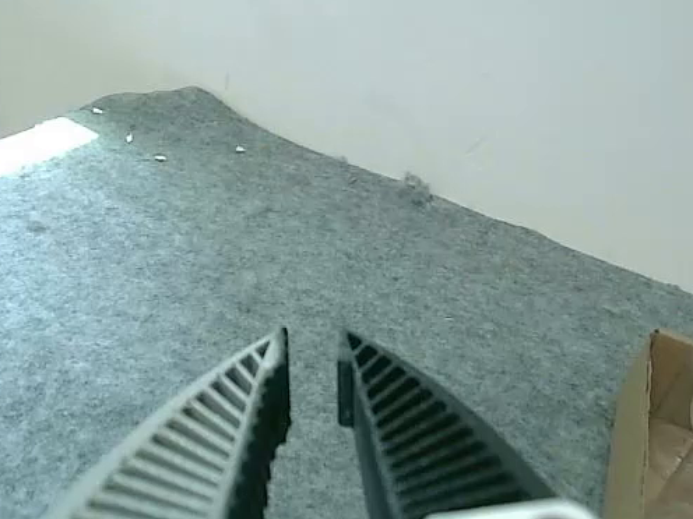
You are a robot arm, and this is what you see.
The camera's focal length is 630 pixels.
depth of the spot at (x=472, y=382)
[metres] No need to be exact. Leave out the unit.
0.35

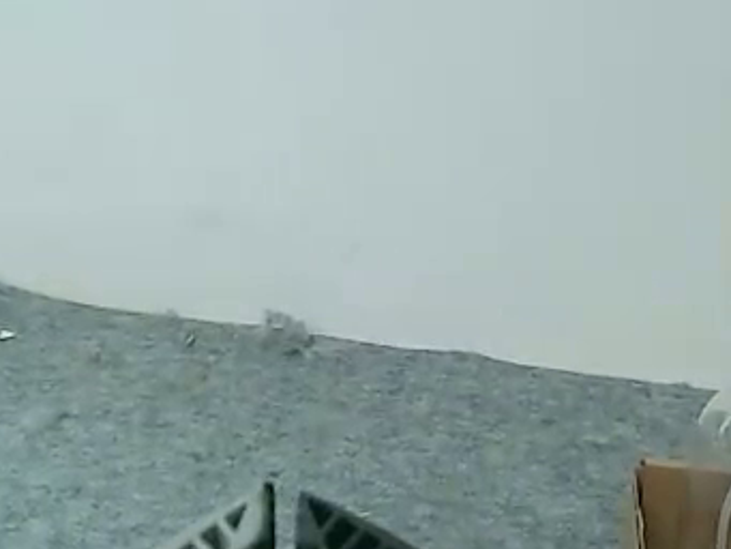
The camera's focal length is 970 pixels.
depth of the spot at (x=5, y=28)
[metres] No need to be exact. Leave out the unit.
0.52

